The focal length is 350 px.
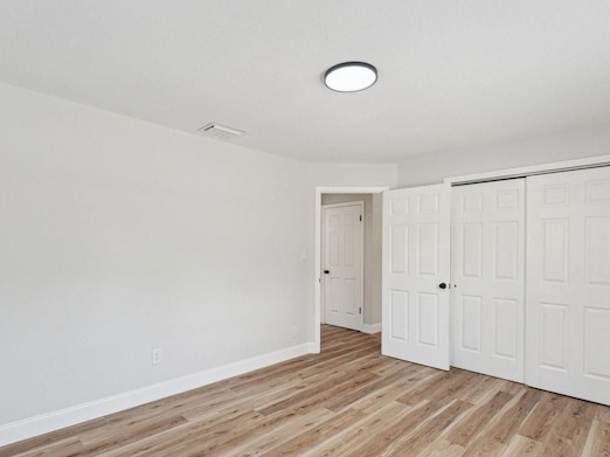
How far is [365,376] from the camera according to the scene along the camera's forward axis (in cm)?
368

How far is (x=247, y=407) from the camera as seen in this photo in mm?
2948

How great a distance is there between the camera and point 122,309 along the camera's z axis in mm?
2928

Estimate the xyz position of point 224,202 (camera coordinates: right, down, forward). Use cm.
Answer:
(-85, -26, 373)

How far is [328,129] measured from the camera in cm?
333

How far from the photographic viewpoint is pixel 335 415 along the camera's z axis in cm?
281

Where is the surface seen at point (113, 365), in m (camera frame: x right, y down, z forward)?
(-1.60, 1.15, 2.85)

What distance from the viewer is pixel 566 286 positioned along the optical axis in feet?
10.9

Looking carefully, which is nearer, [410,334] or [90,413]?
[90,413]

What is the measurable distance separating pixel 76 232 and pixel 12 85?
109 centimetres

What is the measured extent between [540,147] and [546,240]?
0.91 m

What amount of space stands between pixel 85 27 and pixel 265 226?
2.58 metres

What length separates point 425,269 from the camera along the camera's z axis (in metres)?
4.12

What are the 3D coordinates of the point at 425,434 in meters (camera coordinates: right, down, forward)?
(0.89, 1.53, 2.53)

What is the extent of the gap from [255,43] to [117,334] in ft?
8.15

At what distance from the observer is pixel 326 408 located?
2938 mm

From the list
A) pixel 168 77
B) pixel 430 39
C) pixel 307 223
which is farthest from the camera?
pixel 307 223

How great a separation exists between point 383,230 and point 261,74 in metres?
2.73

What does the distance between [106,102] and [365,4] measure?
2108 millimetres

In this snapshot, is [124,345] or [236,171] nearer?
[124,345]

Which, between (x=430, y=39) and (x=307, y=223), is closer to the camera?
(x=430, y=39)

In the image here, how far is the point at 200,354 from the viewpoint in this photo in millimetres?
3431

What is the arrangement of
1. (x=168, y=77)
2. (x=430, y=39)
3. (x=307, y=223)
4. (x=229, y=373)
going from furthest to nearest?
(x=307, y=223)
(x=229, y=373)
(x=168, y=77)
(x=430, y=39)
